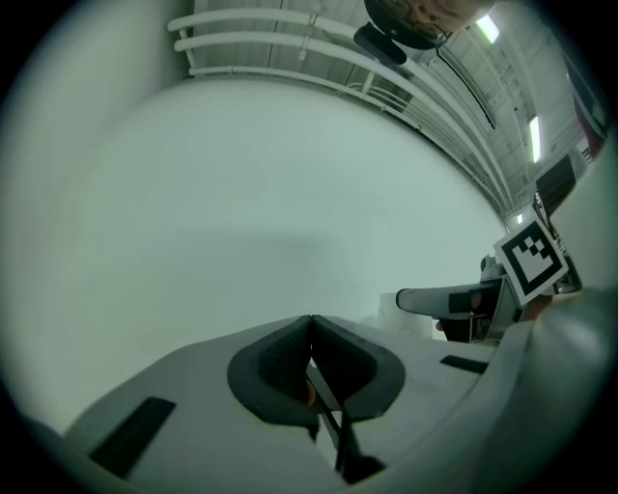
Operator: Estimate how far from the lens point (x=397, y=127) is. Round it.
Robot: 37 in.
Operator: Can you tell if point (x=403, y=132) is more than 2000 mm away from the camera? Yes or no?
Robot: No.
